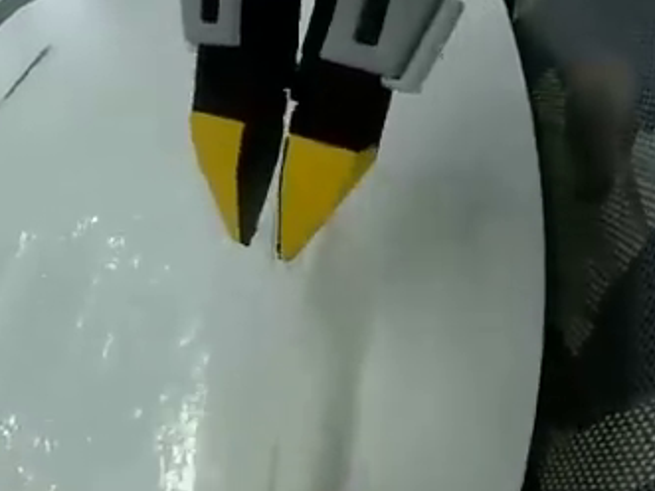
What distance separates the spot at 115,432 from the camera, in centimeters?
15.7 centimeters
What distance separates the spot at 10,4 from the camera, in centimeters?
190.3 centimeters
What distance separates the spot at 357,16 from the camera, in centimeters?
10.0 centimeters
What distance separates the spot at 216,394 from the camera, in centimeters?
16.2 centimeters
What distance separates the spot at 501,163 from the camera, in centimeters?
20.3 centimeters
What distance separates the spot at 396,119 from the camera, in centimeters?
23.1 centimeters
